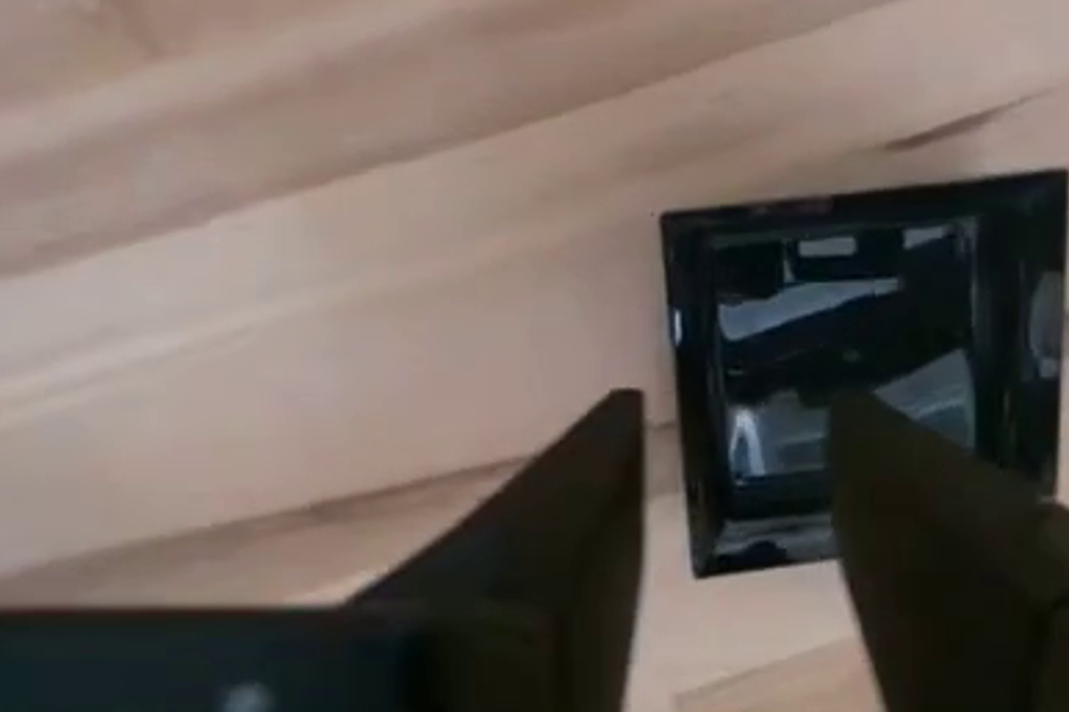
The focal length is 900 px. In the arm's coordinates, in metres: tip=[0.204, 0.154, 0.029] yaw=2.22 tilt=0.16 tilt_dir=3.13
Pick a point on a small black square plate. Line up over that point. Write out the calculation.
Small black square plate: pixel (884, 295)
Spot straight below the gripper: (708, 364)
Offset right in the image ≈ 0.027 m
Offset up in the image ≈ 0.011 m
Image right, in the arm's axes = (cos(yaw), sin(yaw)) = (cos(2.22), sin(2.22)) = (-0.605, 0.797)
Image up, in the arm's axes = (-sin(yaw), cos(yaw)) = (-0.797, -0.605)
Move = offset right · image right + offset up · image up = 0.027 · (-0.605, 0.797) + 0.011 · (-0.797, -0.605) = (-0.025, 0.015) m
Goal = tip + move = (0.204, 0.154) + (-0.025, 0.015) = (0.179, 0.169) m
Distance to move = √((-0.025)² + 0.015²) = 0.029 m
Lined up already (within 0.02 m)? 0.029 ≥ 0.02, so no
